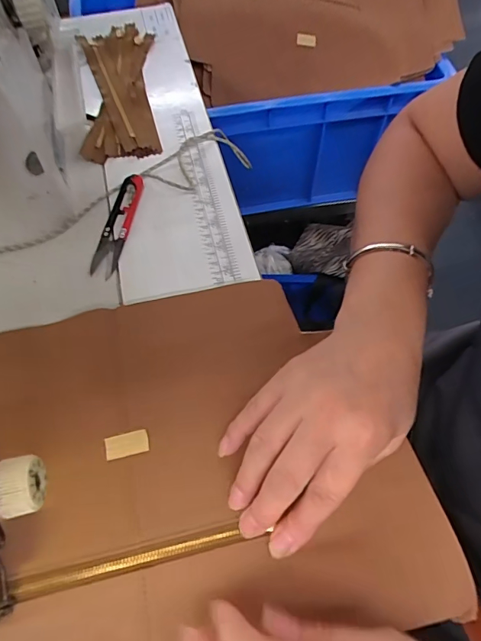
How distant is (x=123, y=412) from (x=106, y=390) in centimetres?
2.0

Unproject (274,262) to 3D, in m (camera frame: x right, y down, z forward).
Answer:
(0.072, -0.124, 0.911)

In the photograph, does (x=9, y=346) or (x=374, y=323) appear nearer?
(x=374, y=323)

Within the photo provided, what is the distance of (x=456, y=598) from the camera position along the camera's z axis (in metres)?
0.23

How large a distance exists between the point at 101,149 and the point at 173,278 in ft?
0.53

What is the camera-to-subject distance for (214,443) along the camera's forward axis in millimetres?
280

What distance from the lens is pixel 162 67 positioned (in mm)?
467

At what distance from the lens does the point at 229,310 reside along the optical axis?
1.082 feet

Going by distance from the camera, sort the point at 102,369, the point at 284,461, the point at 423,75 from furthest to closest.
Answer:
the point at 423,75 > the point at 102,369 > the point at 284,461

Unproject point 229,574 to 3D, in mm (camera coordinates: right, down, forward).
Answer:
(-6, 144, 244)

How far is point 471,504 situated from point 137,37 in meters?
0.55

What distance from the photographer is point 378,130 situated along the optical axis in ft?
2.03

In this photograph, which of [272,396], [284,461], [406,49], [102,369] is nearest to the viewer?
[284,461]

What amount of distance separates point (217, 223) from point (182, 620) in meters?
0.28

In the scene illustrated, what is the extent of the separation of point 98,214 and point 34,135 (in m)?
0.08

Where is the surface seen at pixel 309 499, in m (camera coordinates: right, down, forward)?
(0.039, 0.101, 0.243)

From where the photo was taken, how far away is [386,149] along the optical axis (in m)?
0.36

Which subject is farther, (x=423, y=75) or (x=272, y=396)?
(x=423, y=75)

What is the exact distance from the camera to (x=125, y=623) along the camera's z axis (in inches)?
9.23

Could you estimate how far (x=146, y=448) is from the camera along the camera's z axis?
27.6 centimetres

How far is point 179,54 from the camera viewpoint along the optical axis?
47.9cm

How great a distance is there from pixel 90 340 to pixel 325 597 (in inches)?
8.66

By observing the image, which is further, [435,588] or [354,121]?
[354,121]
